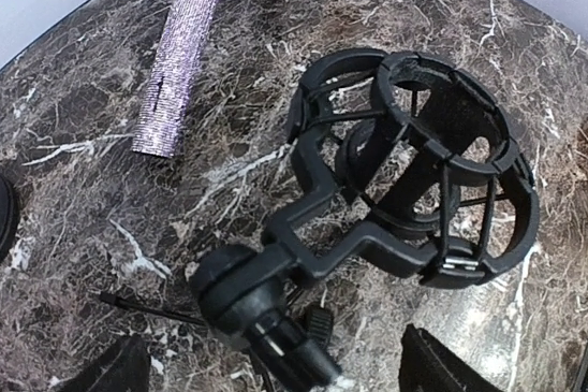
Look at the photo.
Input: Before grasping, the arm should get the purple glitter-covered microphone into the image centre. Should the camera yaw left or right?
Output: left
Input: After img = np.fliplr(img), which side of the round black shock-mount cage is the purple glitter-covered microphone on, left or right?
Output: right
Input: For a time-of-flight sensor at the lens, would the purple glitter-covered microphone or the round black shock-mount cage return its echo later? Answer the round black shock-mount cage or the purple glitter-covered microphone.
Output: the purple glitter-covered microphone
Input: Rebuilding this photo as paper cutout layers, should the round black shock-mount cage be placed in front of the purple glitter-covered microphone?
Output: yes
